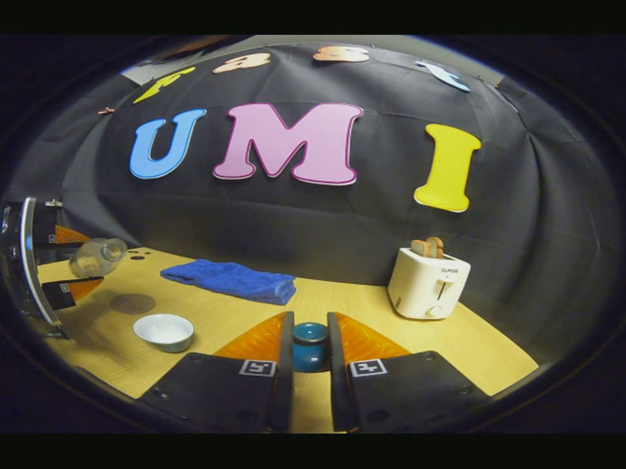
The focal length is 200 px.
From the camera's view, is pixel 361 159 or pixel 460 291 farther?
pixel 361 159

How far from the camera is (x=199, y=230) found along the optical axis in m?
0.52

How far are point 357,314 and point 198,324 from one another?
0.965 feet

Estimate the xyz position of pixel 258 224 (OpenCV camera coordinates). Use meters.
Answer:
(-0.141, -0.031, 0.504)

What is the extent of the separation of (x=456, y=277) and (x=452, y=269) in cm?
2.4

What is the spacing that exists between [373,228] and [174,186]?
615 millimetres

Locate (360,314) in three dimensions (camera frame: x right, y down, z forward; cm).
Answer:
(9.4, 17.7, 34.9)

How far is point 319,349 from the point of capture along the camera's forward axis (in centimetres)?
10.1

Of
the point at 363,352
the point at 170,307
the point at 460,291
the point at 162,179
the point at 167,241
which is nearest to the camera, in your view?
the point at 363,352

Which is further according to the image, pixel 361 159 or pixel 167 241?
pixel 167 241

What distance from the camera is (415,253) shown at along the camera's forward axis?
1.338 ft

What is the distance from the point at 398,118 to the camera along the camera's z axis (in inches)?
15.58

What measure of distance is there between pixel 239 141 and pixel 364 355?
0.56 metres

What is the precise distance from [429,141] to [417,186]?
0.17m

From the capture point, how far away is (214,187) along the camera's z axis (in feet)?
1.58

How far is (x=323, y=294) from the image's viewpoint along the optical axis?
43.8 cm

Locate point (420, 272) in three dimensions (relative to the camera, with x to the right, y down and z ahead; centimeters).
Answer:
(20.0, 7.5, 31.7)

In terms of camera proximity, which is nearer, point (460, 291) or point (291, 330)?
point (291, 330)

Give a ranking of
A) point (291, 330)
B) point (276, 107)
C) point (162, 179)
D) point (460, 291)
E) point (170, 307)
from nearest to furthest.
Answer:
point (291, 330) < point (170, 307) < point (460, 291) < point (276, 107) < point (162, 179)

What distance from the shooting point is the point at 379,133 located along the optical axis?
41.5 centimetres

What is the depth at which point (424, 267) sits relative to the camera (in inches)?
12.22

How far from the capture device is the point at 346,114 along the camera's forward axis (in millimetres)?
409

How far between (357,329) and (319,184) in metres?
0.41
